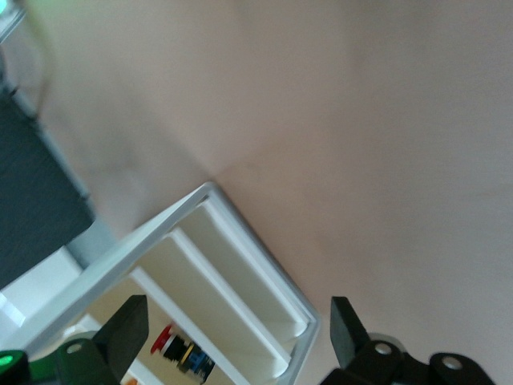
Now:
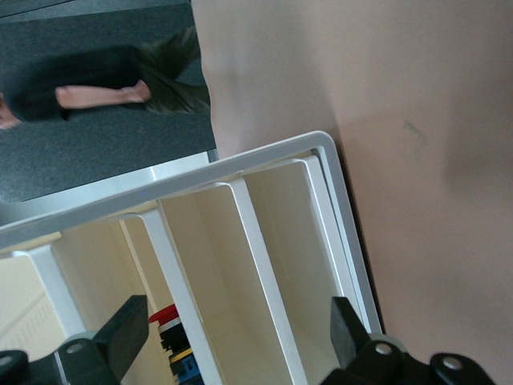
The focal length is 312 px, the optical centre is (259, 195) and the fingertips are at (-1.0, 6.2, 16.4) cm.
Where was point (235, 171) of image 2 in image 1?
[174, 222]
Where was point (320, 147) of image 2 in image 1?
[210, 192]
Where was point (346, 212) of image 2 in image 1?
[245, 226]
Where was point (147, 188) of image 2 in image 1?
[132, 251]
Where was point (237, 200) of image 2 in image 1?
[183, 243]
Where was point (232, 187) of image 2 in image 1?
[175, 235]
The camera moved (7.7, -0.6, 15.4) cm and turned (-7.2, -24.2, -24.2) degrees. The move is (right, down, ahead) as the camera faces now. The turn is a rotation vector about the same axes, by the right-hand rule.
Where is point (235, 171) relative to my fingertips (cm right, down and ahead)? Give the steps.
Same point in image 1: (174, 222)
Lens distortion: small
Corrected for the turn = (174, 222) rotated by (7.2, 24.2, 24.2) degrees = (309, 174)
Disparity in x = 309 - 235 = 74 px
Pixels from centre = 309 - 259 = 50 px
Depth = (focal length * move right - pixels from centre * move ahead) / disparity = (312 * 7.7 - 50 * 15.4) / 74 = (2402.4 - 770) / 74 = 1632.4 / 74 = 22.1 cm
Right of the camera = (x - centre x) * depth / focal length = (235 - 259) * 22.1 / 312 = -1.7 cm
Down from the camera = (y - centre y) * depth / focal length = (171 - 195) * 22.1 / 312 = -1.7 cm
From the fingertips = (right, down, depth) - fingertips = (-1.7, -1.7, 22.1) - (-1.0, 6.2, 16.4) = (-0.7, -7.9, 5.7) cm
Would the fingertips close on that exact spot? no
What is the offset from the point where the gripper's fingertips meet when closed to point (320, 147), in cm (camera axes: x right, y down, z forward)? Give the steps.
Same point in image 1: (210, 192)
Lens distortion: small
Corrected for the turn = (210, 192) rotated by (7.2, 24.2, 24.2) degrees = (355, 160)
Disparity in x = 355 - 320 = 35 px
Pixels from centre = 355 - 259 = 96 px
Depth = (focal length * move right - pixels from centre * move ahead) / disparity = (312 * 7.7 - 96 * 15.4) / 35 = (2402.4 - 1478.4) / 35 = 924 / 35 = 26.4 cm
Right of the camera = (x - centre x) * depth / focal length = (320 - 259) * 26.4 / 312 = 5.2 cm
Down from the camera = (y - centre y) * depth / focal length = (147 - 195) * 26.4 / 312 = -4.1 cm
From the fingertips = (right, down, depth) - fingertips = (5.2, -4.1, 26.4) - (-1.0, 6.2, 16.4) = (6.2, -10.3, 10.0) cm
Would the fingertips close on that exact spot? no
